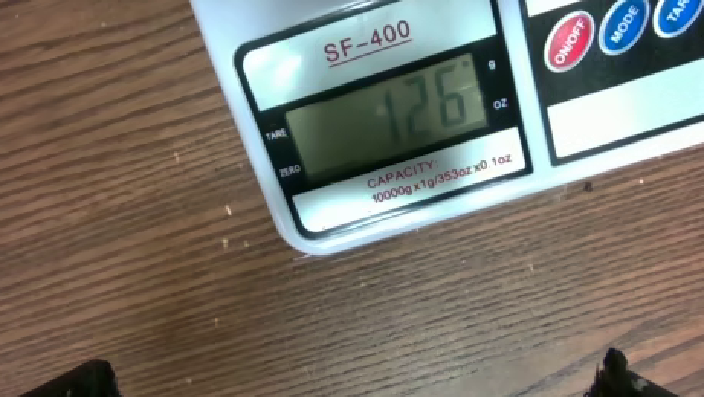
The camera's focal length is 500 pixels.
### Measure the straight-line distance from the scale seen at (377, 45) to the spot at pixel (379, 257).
I get 66 mm.

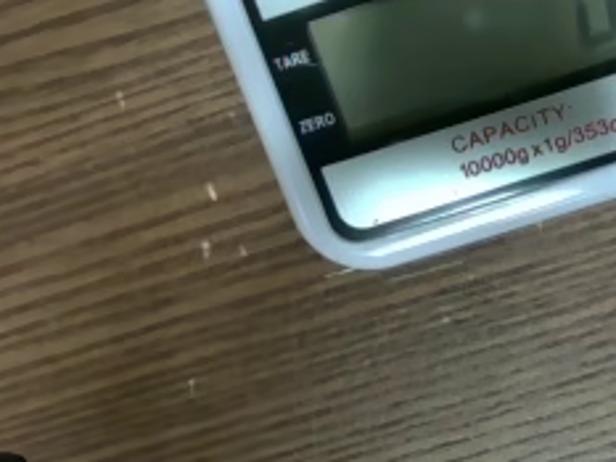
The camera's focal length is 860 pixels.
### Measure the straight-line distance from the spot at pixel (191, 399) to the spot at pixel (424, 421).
I get 45 mm.

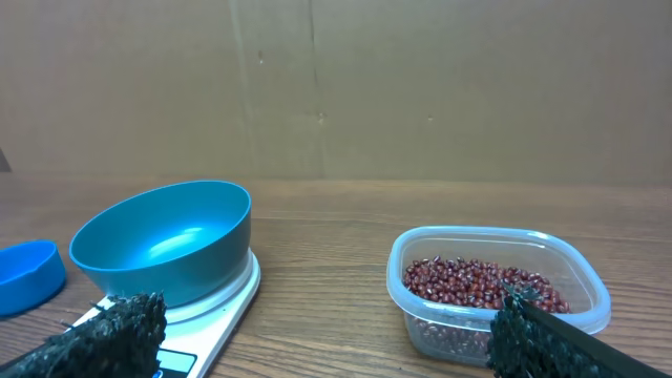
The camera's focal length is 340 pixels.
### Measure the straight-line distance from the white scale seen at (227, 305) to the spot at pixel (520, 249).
I get 287 mm.

